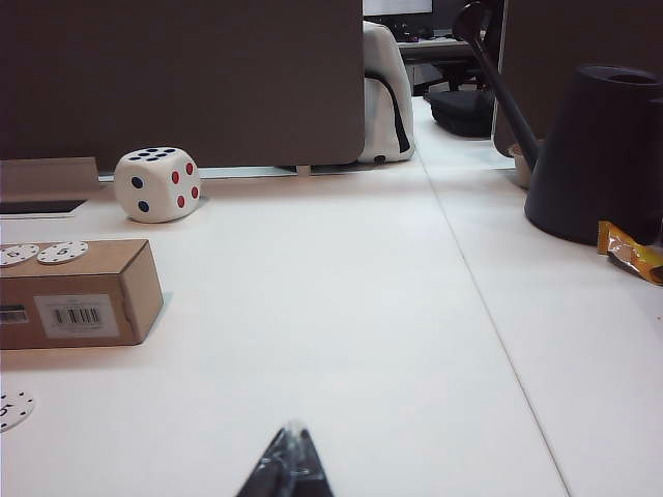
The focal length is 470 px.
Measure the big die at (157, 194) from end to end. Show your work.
Real size ≈ 10.5 cm
Opposite edges: (152, 147), (161, 221)
Size in the image = √((161 − 152)² + (221 − 147)²) = 75 px
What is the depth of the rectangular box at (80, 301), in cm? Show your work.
Real size ≈ 7.2 cm
Opposite edges: (79, 258), (82, 346)
Size in the image = √((82 − 79)² + (346 − 258)²) = 88 px
Distance from the camera = focal length × real size ÷ size in the image = 470 × 7.2 ÷ 88 = 38.5 cm
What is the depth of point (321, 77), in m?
0.693
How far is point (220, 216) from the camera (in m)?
0.634
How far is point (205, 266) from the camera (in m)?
0.507
